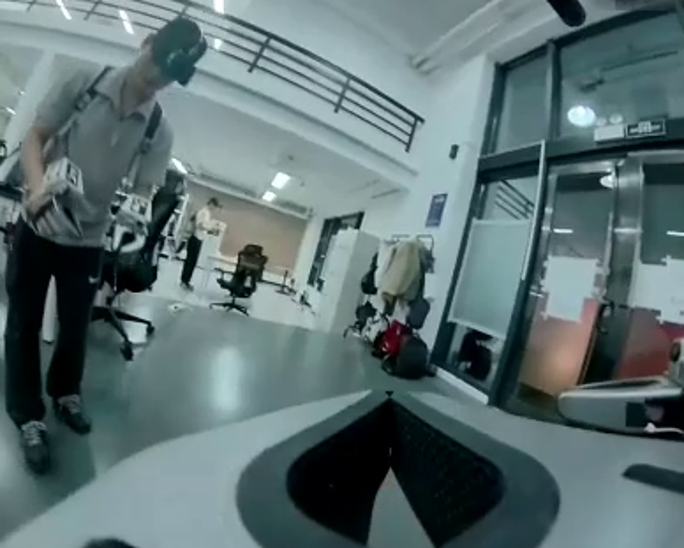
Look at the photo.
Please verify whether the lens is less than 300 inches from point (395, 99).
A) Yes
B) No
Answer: A) Yes
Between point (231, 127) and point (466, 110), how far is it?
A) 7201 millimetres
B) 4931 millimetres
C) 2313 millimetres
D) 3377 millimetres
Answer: D) 3377 millimetres
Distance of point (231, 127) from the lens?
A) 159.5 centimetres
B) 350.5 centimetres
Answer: B) 350.5 centimetres
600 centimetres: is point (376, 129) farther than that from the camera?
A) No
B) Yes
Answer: A) No
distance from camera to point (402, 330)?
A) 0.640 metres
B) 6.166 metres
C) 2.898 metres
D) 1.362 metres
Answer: C) 2.898 metres
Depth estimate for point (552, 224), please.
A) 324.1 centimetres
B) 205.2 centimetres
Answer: B) 205.2 centimetres
